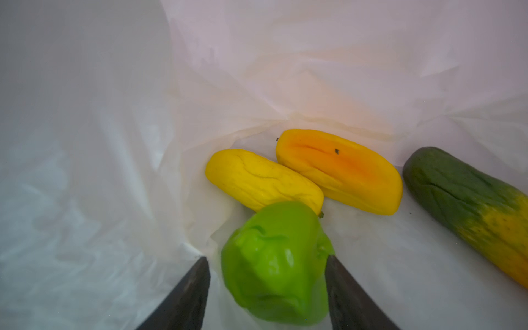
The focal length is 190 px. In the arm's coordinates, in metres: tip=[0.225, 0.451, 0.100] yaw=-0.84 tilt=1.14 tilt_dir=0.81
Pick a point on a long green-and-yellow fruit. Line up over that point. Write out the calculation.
Long green-and-yellow fruit: at (468, 200)
Going straight down, the gripper lands at: (267, 272)
Gap right in the picture ≈ 0.155 m
Gap up in the picture ≈ 0.047 m
Picture right, in the arm's axes = (cos(yaw), sin(yaw)) = (cos(-0.84), sin(-0.84)) = (0.667, -0.745)
Picture up, in the arm's axes = (-sin(yaw), cos(yaw)) = (0.745, 0.667)
Move = gap right × picture right + gap up × picture up = 0.155 × (0.667, -0.745) + 0.047 × (0.745, 0.667) = (0.138, -0.084) m
Target = tip + move = (0.225, 0.451) + (0.138, -0.084) = (0.363, 0.367) m
Length of the move = √(0.138² + (-0.084)²) = 0.162 m
Lined up to begin with (within 0.02 m)? 0.162 ≥ 0.02, so no
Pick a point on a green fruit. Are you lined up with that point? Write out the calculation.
Green fruit: at (274, 263)
Going straight down, the gripper lands at: (267, 272)
Gap right in the picture ≈ 0.005 m
Gap up in the picture ≈ 0.004 m
Picture right, in the arm's axes = (cos(yaw), sin(yaw)) = (cos(-0.84), sin(-0.84)) = (0.667, -0.745)
Picture up, in the arm's axes = (-sin(yaw), cos(yaw)) = (0.745, 0.667)
Move = gap right × picture right + gap up × picture up = 0.005 × (0.667, -0.745) + 0.004 × (0.745, 0.667) = (0.006, -0.001) m
Target = tip + move = (0.225, 0.451) + (0.006, -0.001) = (0.231, 0.450) m
Length of the move = √(0.006² + (-0.001)²) = 0.006 m
Lined up (within 0.02 m)? 0.006 < 0.02, so yes
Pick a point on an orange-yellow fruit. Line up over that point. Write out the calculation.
Orange-yellow fruit: at (340, 171)
Going straight down, the gripper lands at: (267, 272)
Gap right in the picture ≈ 0.065 m
Gap up in the picture ≈ 0.080 m
Picture right, in the arm's axes = (cos(yaw), sin(yaw)) = (cos(-0.84), sin(-0.84)) = (0.667, -0.745)
Picture up, in the arm's axes = (-sin(yaw), cos(yaw)) = (0.745, 0.667)
Move = gap right × picture right + gap up × picture up = 0.065 × (0.667, -0.745) + 0.080 × (0.745, 0.667) = (0.103, 0.005) m
Target = tip + move = (0.225, 0.451) + (0.103, 0.005) = (0.328, 0.456) m
Length of the move = √(0.103² + 0.005²) = 0.103 m
Lined up to begin with (within 0.02 m)? 0.103 ≥ 0.02, so no
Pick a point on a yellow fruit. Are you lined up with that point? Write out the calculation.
Yellow fruit: at (263, 183)
Going straight down, the gripper lands at: (267, 272)
Gap right in the picture ≈ -0.008 m
Gap up in the picture ≈ 0.073 m
Picture right, in the arm's axes = (cos(yaw), sin(yaw)) = (cos(-0.84), sin(-0.84)) = (0.667, -0.745)
Picture up, in the arm's axes = (-sin(yaw), cos(yaw)) = (0.745, 0.667)
Move = gap right × picture right + gap up × picture up = -0.008 × (0.667, -0.745) + 0.073 × (0.745, 0.667) = (0.049, 0.055) m
Target = tip + move = (0.225, 0.451) + (0.049, 0.055) = (0.274, 0.506) m
Length of the move = √(0.049² + 0.055²) = 0.074 m
Lined up (within 0.02 m)? 0.074 ≥ 0.02, so no
